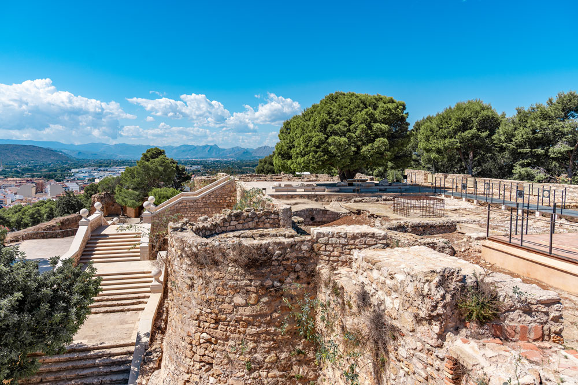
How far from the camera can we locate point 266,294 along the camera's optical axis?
478cm

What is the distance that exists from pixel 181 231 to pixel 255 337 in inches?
89.3

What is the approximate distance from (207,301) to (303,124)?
21988mm

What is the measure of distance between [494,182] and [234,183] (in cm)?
1704

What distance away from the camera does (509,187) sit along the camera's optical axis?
61.5ft

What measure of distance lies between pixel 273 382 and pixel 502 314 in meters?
3.39

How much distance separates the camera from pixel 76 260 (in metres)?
12.7

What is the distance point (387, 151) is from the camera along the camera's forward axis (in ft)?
73.5

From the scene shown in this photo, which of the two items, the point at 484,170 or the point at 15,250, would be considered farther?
the point at 484,170

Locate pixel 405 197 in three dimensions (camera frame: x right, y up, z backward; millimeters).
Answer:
(6741, -301, -18016)

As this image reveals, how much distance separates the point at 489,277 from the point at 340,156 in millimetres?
18698

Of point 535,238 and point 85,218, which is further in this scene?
point 85,218

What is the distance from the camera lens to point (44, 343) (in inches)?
238

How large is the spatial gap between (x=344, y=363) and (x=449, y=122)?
110 feet

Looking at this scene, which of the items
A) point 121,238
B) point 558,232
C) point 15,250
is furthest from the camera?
point 121,238

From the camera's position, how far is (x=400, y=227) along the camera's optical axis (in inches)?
371

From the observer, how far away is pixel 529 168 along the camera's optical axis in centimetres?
2769

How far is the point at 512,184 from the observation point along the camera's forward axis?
1812 cm

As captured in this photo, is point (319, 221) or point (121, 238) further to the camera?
point (121, 238)

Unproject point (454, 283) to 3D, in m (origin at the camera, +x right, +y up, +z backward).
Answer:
(1.76, -0.97, -3.31)

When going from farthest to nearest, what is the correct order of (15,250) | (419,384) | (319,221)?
(319,221), (15,250), (419,384)

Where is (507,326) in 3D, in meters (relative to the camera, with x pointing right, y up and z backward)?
(2.31, -1.42, -3.28)

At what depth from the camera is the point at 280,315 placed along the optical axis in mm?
4844
